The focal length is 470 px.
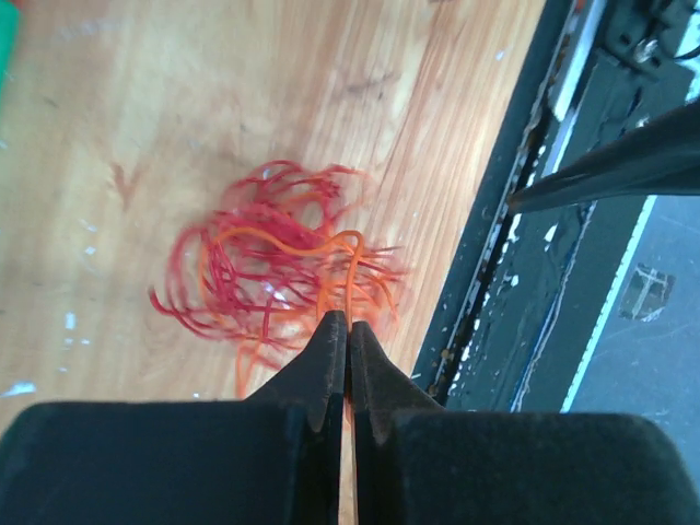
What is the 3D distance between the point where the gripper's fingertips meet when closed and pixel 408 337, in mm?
178

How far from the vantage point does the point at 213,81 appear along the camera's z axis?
0.777ft

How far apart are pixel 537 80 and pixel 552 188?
0.804ft

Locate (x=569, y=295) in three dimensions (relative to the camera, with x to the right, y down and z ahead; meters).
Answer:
(0.170, 0.026, 0.365)

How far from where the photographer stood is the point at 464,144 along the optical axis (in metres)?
0.30

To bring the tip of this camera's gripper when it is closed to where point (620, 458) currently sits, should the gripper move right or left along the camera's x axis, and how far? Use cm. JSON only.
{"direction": "right", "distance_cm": 1.9}

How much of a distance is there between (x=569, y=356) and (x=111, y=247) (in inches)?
13.48

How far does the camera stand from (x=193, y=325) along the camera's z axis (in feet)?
0.86

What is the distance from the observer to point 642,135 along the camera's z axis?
0.10 meters

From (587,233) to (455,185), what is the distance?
5.03 inches

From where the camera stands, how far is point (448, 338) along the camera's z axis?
13.44 inches

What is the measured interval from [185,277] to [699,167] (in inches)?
8.89

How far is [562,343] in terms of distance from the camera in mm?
375

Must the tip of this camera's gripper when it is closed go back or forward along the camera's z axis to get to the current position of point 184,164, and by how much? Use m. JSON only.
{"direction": "forward", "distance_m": 0.092}

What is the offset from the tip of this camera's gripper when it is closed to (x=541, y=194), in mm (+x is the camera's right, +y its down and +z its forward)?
(47, -36, -36)

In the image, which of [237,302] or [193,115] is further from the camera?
[237,302]

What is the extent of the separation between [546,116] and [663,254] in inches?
6.89

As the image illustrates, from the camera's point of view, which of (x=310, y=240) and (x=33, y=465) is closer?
(x=33, y=465)

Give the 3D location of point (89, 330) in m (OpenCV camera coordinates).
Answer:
(-0.135, 0.035, 0.243)

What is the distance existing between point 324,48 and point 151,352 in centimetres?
19.0

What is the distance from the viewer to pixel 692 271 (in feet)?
1.37

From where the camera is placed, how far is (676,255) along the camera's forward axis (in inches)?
15.84

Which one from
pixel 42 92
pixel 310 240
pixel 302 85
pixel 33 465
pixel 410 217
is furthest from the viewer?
pixel 410 217

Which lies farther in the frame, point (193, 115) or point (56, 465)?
point (193, 115)

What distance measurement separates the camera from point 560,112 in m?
0.33

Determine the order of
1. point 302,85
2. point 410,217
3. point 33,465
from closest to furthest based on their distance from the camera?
point 33,465 < point 302,85 < point 410,217

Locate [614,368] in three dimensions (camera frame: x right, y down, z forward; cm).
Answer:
(23.0, 9.2, 40.6)
